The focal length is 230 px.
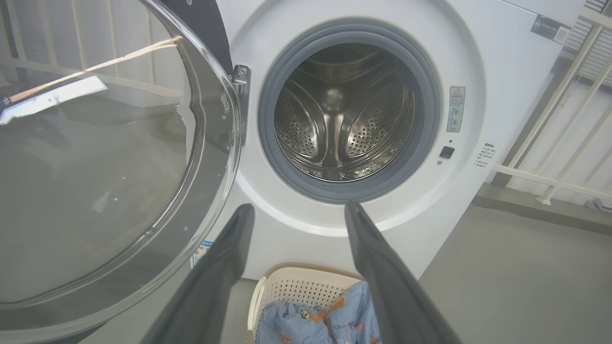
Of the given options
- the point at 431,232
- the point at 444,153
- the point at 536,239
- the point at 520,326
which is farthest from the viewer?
the point at 536,239

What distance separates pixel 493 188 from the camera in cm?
146.4

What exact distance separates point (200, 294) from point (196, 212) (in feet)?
0.845

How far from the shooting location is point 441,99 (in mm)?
411

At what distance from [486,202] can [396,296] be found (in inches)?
66.17

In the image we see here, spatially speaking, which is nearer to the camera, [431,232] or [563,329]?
[431,232]

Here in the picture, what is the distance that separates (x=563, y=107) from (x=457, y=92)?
1.454 metres

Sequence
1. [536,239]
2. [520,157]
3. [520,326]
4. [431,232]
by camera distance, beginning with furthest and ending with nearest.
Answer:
[520,157]
[536,239]
[520,326]
[431,232]

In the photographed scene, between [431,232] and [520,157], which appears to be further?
[520,157]

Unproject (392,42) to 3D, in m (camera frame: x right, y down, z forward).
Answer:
(0.138, -0.229, 0.369)

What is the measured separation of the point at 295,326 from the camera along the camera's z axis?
1.565ft

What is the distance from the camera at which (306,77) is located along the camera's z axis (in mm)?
713

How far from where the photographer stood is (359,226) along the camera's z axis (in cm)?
8.6

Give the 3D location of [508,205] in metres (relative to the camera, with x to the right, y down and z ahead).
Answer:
(1.199, 0.117, 1.361)

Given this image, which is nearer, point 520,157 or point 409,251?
point 409,251

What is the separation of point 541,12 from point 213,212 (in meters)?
0.558

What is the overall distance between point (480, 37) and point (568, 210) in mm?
1731

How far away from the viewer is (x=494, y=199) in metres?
1.356

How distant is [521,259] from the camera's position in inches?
39.41

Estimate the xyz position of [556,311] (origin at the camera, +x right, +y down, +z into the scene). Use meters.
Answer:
(0.880, 0.440, 0.775)

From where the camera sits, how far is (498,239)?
1113 mm

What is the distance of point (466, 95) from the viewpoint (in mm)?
405

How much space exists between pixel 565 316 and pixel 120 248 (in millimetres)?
1283
